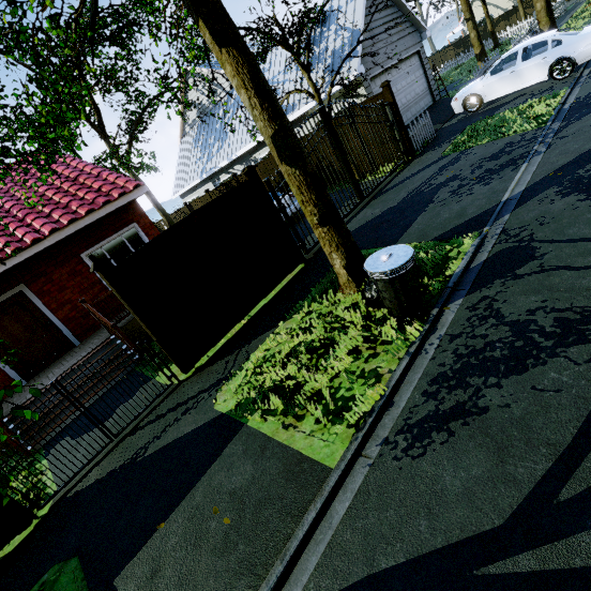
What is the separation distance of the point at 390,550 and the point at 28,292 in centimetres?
1085

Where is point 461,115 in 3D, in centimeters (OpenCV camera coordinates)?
(691, -747, 1443)

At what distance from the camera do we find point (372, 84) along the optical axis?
46.6 feet

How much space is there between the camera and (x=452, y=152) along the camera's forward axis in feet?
34.5

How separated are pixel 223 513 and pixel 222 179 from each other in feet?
71.6

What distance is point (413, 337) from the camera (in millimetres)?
4429

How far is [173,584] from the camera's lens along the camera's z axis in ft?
10.5

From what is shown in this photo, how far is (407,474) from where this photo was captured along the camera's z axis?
3.05 meters

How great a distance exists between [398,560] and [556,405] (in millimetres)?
1814

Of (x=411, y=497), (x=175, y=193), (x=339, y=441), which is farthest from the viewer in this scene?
(x=175, y=193)

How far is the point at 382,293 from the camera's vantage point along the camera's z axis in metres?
4.70

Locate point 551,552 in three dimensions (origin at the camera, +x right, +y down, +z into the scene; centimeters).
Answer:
(162, 163, 216)

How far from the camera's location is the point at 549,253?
4.58 m

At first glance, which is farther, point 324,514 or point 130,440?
point 130,440

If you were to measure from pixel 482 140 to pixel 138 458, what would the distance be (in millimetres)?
11482

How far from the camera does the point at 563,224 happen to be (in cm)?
496

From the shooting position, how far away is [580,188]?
217 inches

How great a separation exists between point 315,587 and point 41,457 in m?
6.69

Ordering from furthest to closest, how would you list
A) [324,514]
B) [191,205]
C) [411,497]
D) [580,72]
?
1. [191,205]
2. [580,72]
3. [324,514]
4. [411,497]

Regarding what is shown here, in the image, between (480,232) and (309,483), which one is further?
(480,232)

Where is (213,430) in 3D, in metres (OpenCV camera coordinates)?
(-1.16, 1.93, 4.82)

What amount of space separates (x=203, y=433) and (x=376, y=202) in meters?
7.90

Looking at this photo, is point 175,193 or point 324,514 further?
point 175,193
